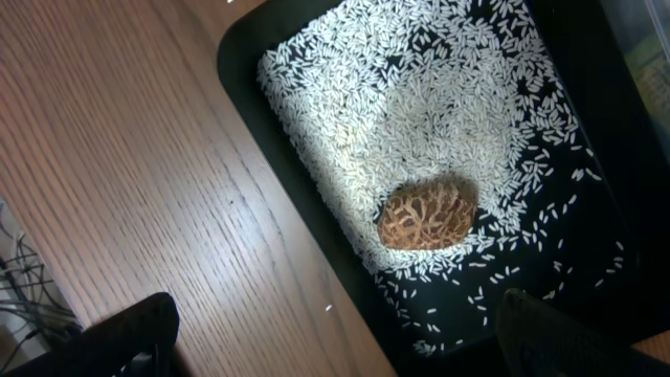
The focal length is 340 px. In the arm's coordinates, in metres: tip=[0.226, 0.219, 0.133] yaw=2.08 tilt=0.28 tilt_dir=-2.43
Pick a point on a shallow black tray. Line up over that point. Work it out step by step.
Shallow black tray: at (626, 310)
Spot straight below the gripper: (347, 202)
Error right in the picture ≈ 0.186 m
Error up in the picture ≈ -0.066 m
Picture right, in the arm's axes = (cos(yaw), sin(yaw)) = (cos(2.08), sin(2.08)) = (-0.487, 0.873)
Picture up, in the arm's axes = (-sin(yaw), cos(yaw)) = (-0.873, -0.487)
Move = error right × picture right + error up × picture up = 0.186 × (-0.487, 0.873) + (-0.066) × (-0.873, -0.487) = (-0.033, 0.195) m
Target = tip + move = (0.226, 0.219) + (-0.033, 0.195) = (0.193, 0.414) m
Distance to move = √((-0.033)² + 0.195²) = 0.198 m
Lined up already (within 0.02 m)? 0.198 ≥ 0.02, so no
